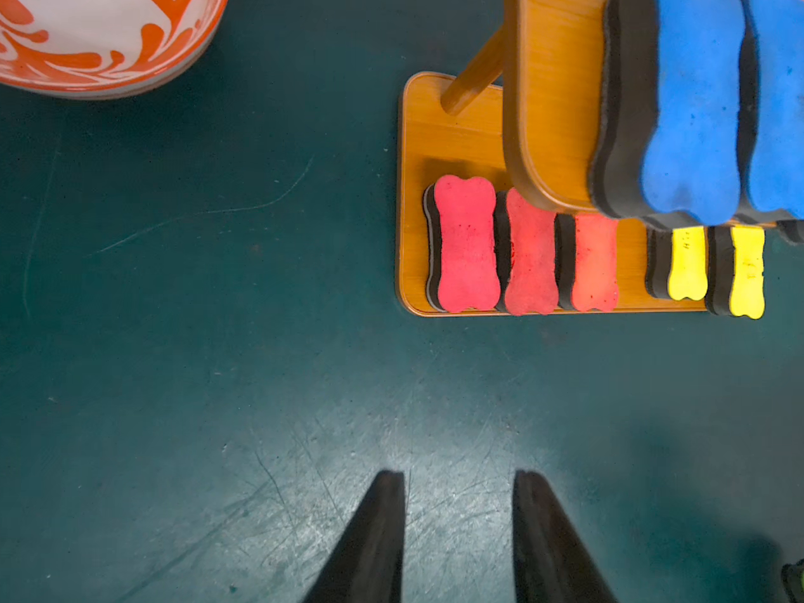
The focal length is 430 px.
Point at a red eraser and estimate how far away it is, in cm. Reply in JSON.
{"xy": [461, 201], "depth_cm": 23.6}
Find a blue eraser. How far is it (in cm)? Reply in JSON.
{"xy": [782, 132], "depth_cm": 13.1}
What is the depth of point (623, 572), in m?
0.297
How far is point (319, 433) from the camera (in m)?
0.227
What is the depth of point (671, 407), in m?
0.322
